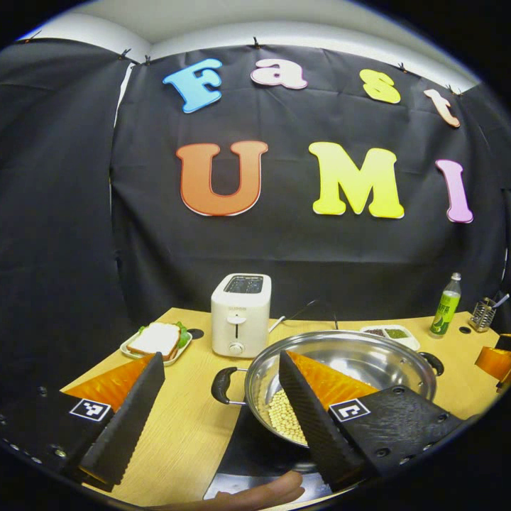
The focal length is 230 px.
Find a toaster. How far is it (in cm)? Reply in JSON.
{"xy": [240, 314], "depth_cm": 40.8}
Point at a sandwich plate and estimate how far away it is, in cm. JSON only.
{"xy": [155, 341], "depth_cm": 41.8}
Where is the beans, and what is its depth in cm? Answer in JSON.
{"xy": [283, 420], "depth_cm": 20.6}
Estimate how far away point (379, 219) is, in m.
0.637
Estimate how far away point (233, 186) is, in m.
0.702
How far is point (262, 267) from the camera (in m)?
0.724
